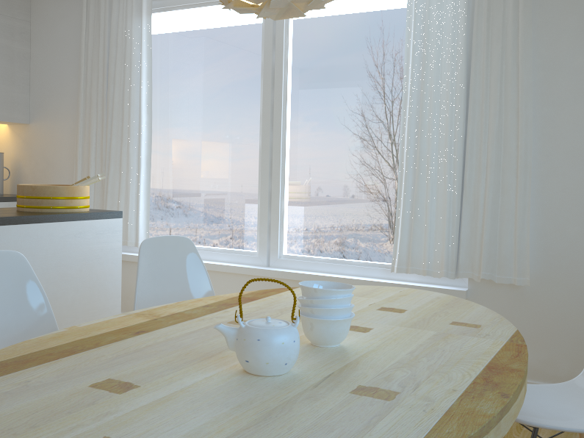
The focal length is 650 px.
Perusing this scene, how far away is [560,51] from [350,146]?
4.38ft

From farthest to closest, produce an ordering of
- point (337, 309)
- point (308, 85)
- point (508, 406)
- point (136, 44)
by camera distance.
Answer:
point (136, 44), point (308, 85), point (337, 309), point (508, 406)

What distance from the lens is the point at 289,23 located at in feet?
14.2

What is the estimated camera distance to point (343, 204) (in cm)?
421

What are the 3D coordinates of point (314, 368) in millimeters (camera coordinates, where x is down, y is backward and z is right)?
(346, -1517, 51)

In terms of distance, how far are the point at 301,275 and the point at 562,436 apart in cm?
178

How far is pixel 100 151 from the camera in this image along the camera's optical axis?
4.97m

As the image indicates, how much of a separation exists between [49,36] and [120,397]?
15.4 ft

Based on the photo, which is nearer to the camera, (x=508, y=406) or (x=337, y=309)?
(x=508, y=406)

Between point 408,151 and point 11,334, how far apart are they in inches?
96.4

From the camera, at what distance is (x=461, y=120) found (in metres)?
3.64

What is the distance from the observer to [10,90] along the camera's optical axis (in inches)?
206

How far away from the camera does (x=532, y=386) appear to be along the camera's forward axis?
226 centimetres

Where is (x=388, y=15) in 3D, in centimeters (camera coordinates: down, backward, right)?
(-126, -401, 60)

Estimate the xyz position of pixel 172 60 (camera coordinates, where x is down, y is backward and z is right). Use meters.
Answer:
(-1.18, -4.81, -0.89)

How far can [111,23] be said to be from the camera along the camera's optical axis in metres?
4.84

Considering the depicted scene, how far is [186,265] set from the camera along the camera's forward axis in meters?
2.83

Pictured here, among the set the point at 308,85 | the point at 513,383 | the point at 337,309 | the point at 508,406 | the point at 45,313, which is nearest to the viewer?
the point at 508,406

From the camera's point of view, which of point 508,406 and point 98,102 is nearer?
point 508,406

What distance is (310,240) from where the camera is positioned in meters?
4.34

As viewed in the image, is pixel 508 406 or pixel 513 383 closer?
pixel 508 406

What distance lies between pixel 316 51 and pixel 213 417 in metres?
3.40

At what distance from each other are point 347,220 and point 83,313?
67.9 inches
